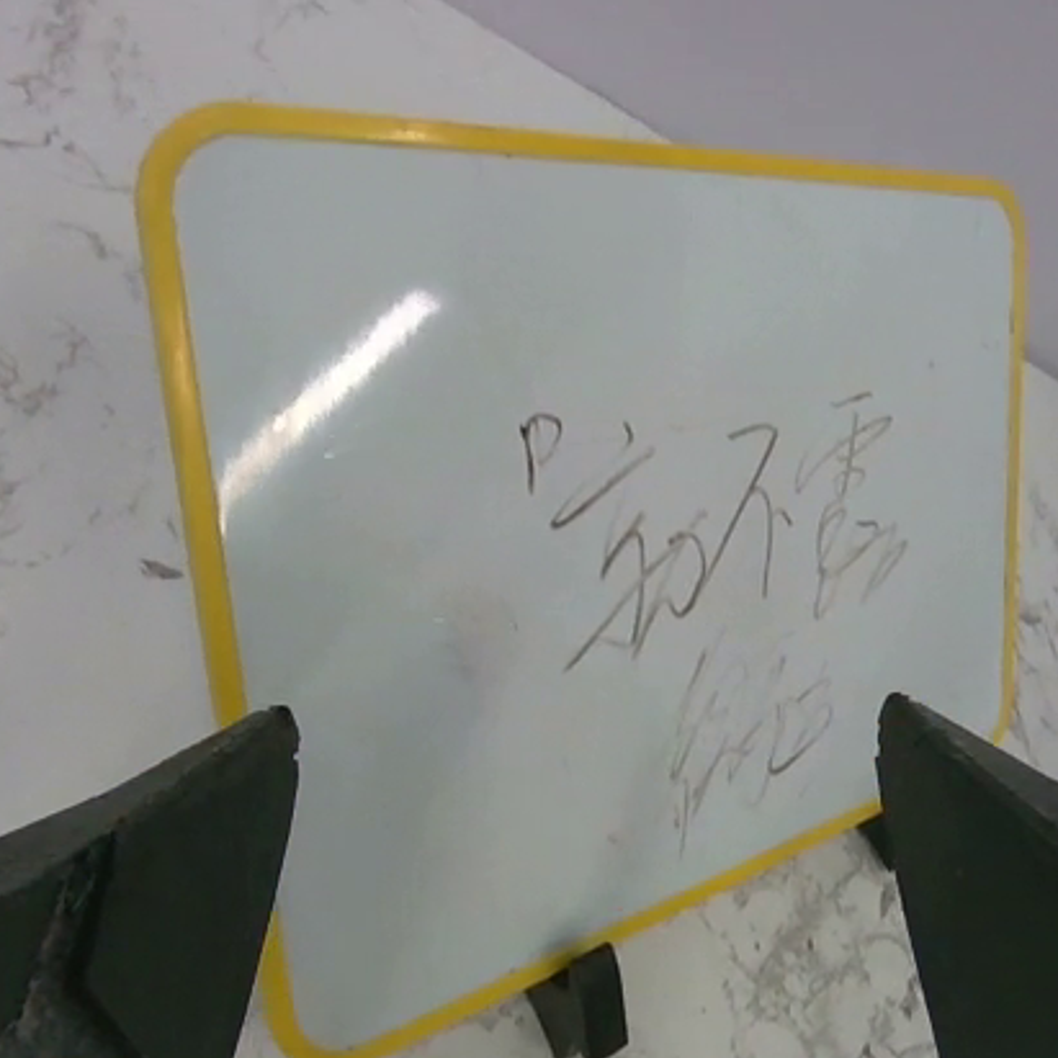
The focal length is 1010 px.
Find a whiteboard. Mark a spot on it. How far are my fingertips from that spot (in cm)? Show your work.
Where the fingertips would meet: at (584, 732), depth ≈ 14.9 cm
Whiteboard: at (595, 459), depth ≈ 25.7 cm
Ahead = object depth − fingertip depth = 25.7 − 14.9 = 10.8 cm
Right of the fingertips ≈ 0.2 cm
Down from the fingertips ≈ -5.6 cm
Straight-line distance = √(ahead² + right² + down²) = √(10.8² + 0.2² + (-5.6)²) = 12.2 cm
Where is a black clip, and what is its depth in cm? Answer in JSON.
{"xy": [577, 1000], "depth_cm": 26.0}
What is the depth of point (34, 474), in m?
0.299
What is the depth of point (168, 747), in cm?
27.9
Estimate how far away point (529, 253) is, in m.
0.238
